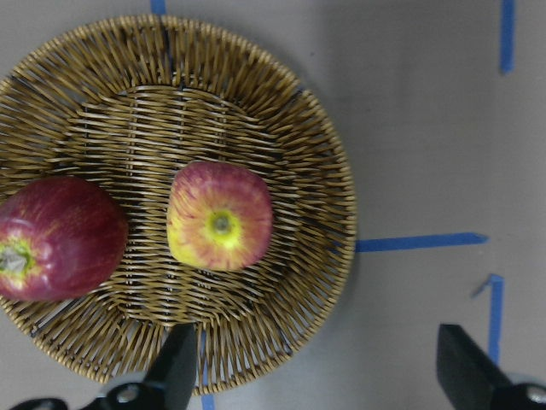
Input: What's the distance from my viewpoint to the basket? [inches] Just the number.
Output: 10.6
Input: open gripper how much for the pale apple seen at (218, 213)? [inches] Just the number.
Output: 2.3
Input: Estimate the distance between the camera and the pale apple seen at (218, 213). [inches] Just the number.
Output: 8.7
